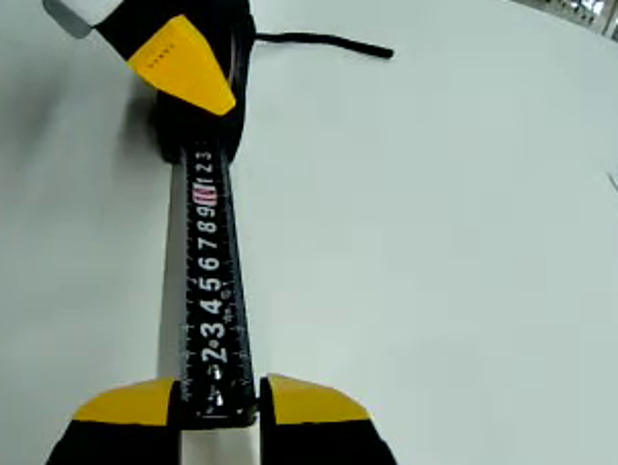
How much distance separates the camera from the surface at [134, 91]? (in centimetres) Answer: About 24cm.
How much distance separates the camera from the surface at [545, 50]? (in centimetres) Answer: About 48cm.
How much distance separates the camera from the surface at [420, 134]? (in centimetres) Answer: About 28cm.
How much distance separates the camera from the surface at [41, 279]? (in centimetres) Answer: About 15cm.
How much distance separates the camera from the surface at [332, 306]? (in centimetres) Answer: About 18cm.
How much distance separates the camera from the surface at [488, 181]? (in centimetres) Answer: About 26cm.
